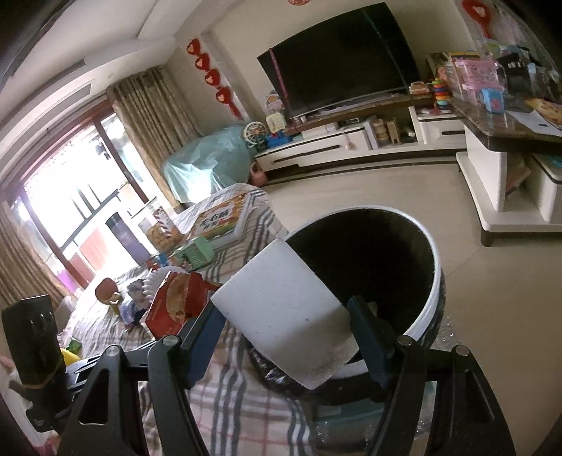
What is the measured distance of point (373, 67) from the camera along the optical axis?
1.043m

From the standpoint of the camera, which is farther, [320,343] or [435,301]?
[435,301]

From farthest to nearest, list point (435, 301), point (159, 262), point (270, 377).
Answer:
point (159, 262) → point (270, 377) → point (435, 301)

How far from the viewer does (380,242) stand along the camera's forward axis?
0.847 feet

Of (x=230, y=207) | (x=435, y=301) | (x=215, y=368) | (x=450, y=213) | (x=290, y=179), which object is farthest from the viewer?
(x=290, y=179)

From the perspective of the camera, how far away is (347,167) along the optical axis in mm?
1605

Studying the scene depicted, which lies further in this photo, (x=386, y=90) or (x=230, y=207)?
(x=386, y=90)

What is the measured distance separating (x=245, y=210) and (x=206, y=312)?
380 millimetres

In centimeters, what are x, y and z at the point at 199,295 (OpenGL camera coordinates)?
(-7.7, -4.9, -18.0)

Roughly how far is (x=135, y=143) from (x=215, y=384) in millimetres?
2756

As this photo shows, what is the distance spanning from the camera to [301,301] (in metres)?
0.106

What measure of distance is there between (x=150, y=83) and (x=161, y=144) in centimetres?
95.2

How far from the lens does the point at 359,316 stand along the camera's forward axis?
0.094 metres

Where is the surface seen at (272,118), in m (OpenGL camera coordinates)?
(-0.124, 1.171, -1.823)

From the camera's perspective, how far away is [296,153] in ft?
5.772

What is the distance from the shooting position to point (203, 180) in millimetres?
1922

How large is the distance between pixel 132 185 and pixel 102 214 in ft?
4.295

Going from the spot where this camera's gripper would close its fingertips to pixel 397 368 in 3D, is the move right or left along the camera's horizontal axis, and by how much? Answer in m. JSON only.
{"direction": "right", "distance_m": 0.039}

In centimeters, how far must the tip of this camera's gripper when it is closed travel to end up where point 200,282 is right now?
9.8

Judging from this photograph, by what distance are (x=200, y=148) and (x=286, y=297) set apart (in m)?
2.422

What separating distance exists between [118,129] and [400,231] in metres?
3.504

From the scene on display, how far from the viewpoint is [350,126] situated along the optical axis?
1421mm

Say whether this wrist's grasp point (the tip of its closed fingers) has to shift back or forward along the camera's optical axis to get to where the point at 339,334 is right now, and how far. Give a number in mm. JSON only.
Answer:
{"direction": "back", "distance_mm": 23}

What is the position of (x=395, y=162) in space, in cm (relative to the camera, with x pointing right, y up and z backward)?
(78.8, 56.7, -133.6)

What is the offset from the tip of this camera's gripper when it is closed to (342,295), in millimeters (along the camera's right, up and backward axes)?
(83, -43, -172)

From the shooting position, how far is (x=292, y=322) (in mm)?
104

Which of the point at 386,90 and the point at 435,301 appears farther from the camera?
the point at 386,90
